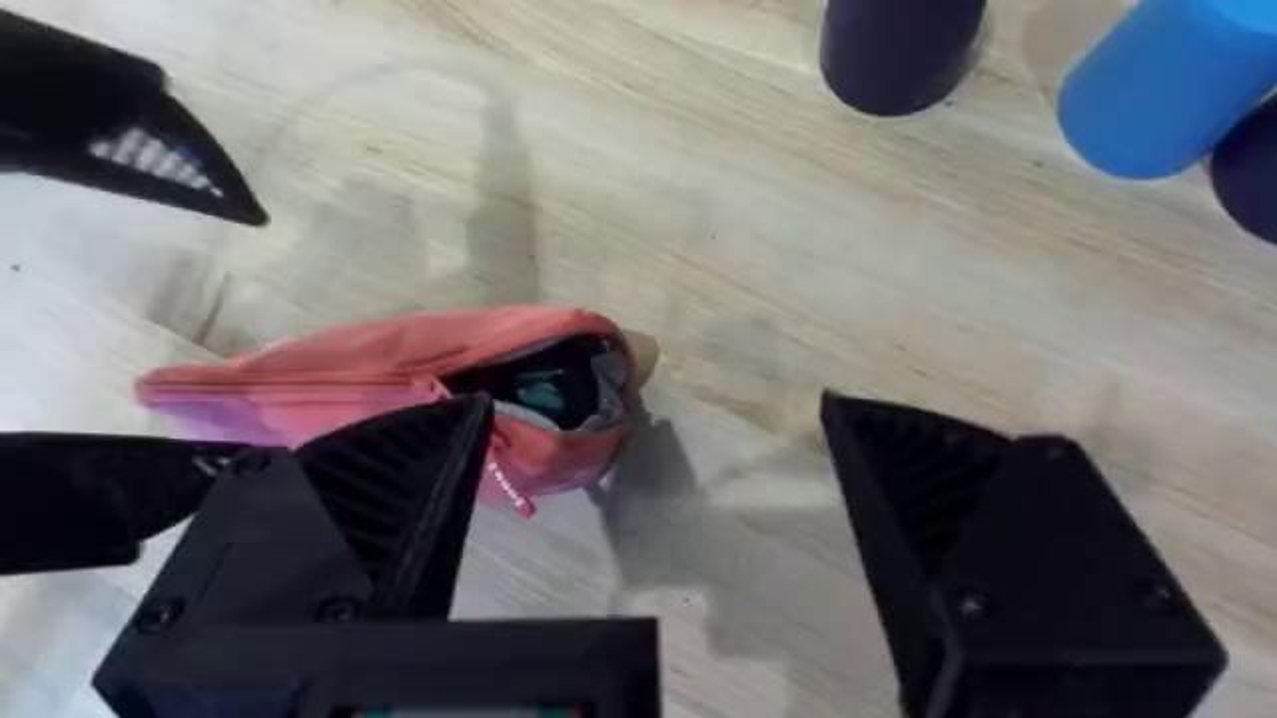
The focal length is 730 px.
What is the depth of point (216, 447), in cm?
27.3
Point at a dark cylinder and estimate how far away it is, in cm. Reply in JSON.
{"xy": [902, 48], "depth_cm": 32.8}
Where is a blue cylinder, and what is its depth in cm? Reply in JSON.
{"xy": [1154, 84], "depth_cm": 30.3}
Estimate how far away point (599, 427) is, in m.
0.327
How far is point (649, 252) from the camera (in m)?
0.389
